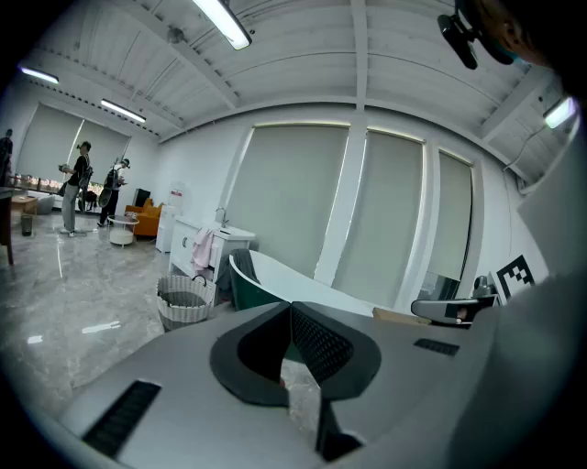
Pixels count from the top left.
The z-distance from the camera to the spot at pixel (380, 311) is 94.1 cm.
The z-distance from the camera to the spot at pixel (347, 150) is 141.3 cm.
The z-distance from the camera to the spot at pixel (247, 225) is 190.3 cm.
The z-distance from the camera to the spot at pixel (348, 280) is 145.6 cm.
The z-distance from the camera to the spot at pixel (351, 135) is 140.4 cm.
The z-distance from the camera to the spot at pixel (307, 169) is 167.6 cm.
